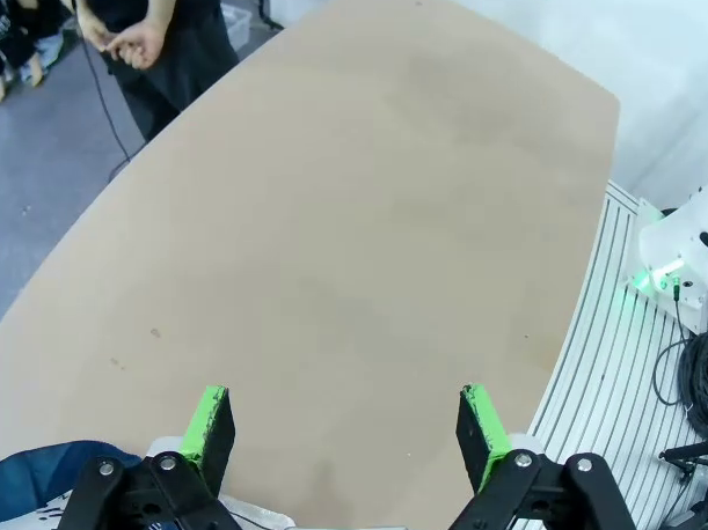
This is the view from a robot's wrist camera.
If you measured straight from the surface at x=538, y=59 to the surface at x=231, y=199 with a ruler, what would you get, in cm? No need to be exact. Approx. 64 centimetres.
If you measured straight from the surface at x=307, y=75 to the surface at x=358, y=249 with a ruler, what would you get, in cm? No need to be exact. Approx. 30 centimetres.
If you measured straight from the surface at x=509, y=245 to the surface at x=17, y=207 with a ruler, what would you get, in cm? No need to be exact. Approx. 186 centimetres.
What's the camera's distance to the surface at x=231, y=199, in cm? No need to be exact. Approx. 49 centimetres.
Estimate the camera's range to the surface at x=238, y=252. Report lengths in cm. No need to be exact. Approx. 47 centimetres.
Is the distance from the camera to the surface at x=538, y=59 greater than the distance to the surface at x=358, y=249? Yes.
